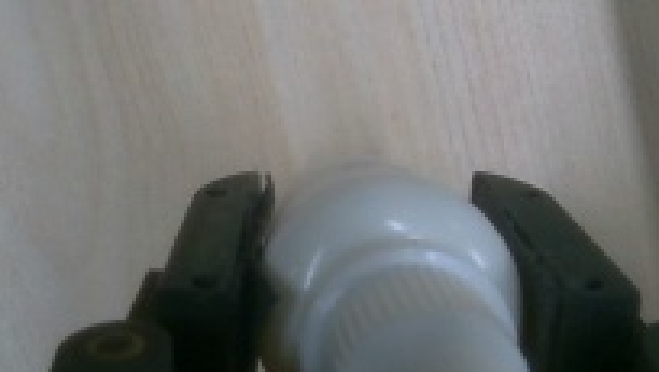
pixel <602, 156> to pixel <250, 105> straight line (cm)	7.2
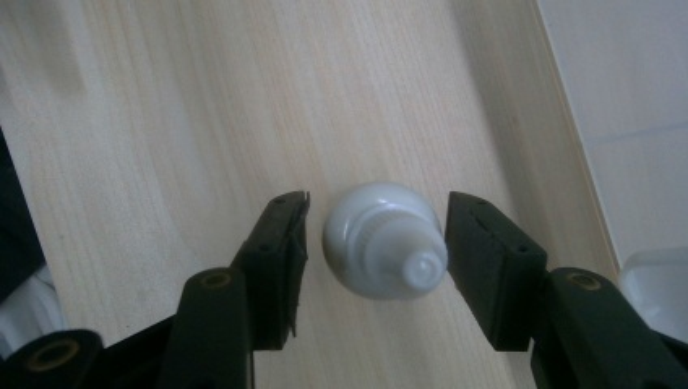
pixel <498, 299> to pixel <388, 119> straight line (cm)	8.5
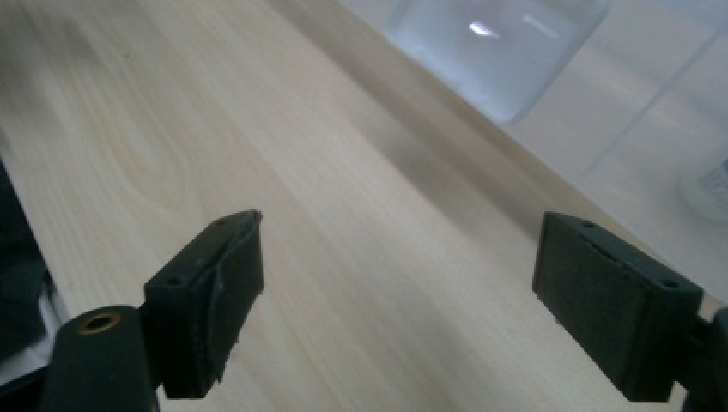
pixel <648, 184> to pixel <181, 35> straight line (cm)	27.9
